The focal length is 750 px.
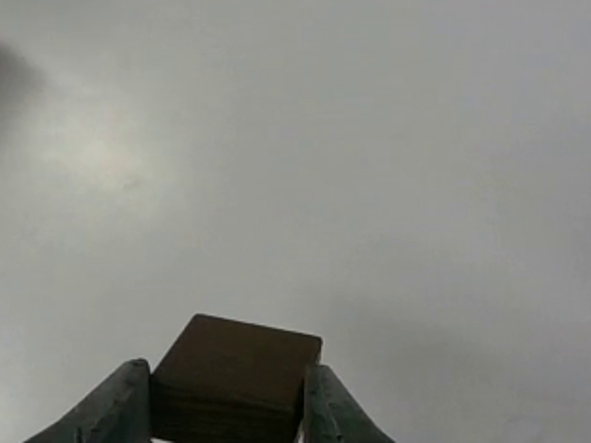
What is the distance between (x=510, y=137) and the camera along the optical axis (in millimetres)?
263

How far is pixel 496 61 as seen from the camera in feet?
0.874

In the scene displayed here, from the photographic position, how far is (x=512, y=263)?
0.844 ft

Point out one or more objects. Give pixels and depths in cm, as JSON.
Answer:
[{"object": "small dark brown block", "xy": [238, 375], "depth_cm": 14.4}]

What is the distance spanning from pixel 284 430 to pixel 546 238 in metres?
0.152

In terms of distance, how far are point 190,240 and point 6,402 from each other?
0.081 m

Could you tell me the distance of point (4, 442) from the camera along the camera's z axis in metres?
0.236

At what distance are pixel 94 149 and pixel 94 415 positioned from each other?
0.156m

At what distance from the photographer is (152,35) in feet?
0.849

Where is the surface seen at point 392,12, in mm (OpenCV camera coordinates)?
(33, -71, 266)

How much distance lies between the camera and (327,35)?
0.263 metres

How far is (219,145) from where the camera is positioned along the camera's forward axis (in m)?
0.255

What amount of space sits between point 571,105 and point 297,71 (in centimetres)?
9.5

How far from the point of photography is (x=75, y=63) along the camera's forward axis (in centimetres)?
25.5

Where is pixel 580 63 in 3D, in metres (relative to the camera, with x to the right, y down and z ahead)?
(0.098, -0.054, 0.269)
